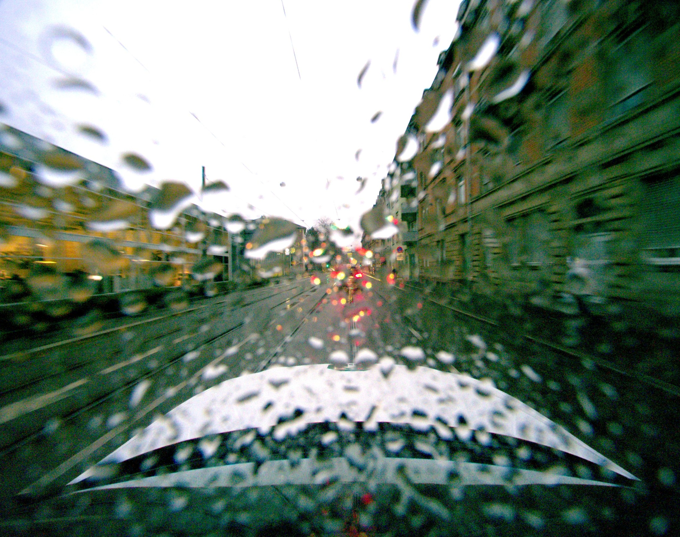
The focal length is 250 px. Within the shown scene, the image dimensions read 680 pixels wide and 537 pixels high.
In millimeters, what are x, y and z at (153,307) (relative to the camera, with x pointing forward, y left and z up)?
(10433, 7827, -1652)

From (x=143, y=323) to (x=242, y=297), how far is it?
6.84 metres

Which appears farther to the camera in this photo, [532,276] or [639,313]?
[532,276]

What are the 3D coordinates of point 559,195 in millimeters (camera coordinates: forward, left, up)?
(8029, -6790, 2224)

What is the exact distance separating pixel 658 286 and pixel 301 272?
73.5 meters

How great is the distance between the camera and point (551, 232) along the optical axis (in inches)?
327

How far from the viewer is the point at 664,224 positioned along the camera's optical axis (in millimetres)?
5648

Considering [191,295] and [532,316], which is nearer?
[532,316]

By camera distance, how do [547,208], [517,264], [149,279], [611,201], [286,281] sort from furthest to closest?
[286,281] > [149,279] > [517,264] > [547,208] > [611,201]

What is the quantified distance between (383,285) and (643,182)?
18620 mm

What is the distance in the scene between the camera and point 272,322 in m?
7.31

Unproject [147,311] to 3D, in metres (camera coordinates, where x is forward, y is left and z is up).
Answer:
(10.04, 7.79, -1.73)

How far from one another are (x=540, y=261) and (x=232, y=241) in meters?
28.3

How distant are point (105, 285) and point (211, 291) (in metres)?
7.37

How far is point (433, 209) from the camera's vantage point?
19998 mm

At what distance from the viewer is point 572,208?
7793 mm

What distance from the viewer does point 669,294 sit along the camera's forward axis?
5.43 metres

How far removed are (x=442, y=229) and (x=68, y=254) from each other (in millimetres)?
35467

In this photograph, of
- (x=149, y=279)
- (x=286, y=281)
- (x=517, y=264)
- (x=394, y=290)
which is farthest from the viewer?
(x=286, y=281)

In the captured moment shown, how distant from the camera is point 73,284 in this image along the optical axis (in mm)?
12924

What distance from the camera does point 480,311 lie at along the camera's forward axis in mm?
8641

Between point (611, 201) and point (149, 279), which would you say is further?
point (149, 279)

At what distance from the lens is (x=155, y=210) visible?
61.3 feet
